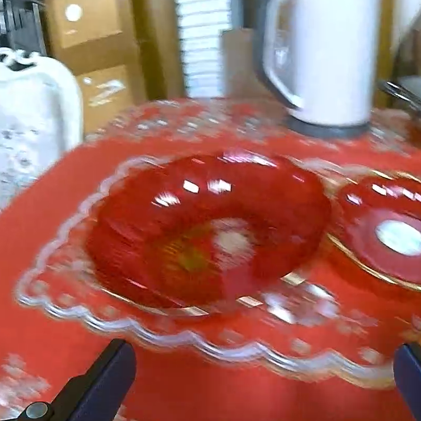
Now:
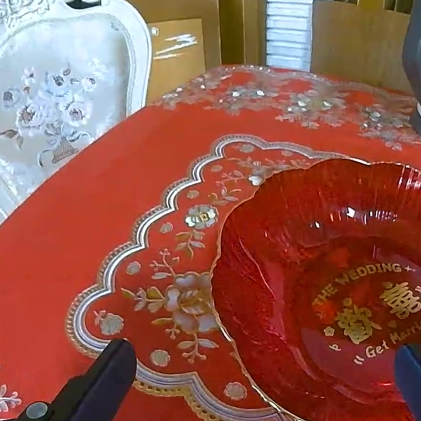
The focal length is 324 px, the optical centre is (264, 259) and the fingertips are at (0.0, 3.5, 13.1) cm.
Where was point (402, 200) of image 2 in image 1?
[229, 172]
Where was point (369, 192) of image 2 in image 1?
[203, 173]
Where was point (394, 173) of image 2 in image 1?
[218, 155]
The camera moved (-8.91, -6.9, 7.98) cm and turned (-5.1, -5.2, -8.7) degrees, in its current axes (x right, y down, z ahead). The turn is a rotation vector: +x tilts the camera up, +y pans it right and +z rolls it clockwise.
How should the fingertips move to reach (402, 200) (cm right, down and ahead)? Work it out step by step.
In image 1: (229, 172)
Lens distortion: too large to triangulate
Depth: about 21.6 cm
Right of the camera: about 9.9 cm
Down from the camera: about -4.3 cm
Offset = (right, down, depth) - fingertips = (9.9, -4.3, 21.6) - (0.0, 3.5, 13.1) = (9.9, -7.8, 8.5) cm
Would closing now pinch that exact spot? no
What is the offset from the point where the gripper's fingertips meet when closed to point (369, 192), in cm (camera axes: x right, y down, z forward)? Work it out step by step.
In image 1: (203, 173)
Lens distortion: small
With the camera's turn undone = (203, 173) rotated by (5.1, 5.2, 8.7) degrees = (248, 136)
Parallax in x = 248 - 369 = -121 px
Pixels from centre = 248 - 264 = -16 px
Depth = (focal length * move right - pixels from centre * move ahead) / parallax = (324 * (-8.91) - (-16) * 7.98) / (-121) = (-2886.84 - (-127.68)) / (-121) = -2759.16 / (-121) = 22.8 cm
Right of the camera: about 7.8 cm
Down from the camera: about -4.9 cm
Offset = (right, down, depth) - fingertips = (7.8, -4.9, 22.8) - (0.0, 3.5, 13.1) = (7.8, -8.4, 9.7) cm
Would closing now pinch that exact spot? no
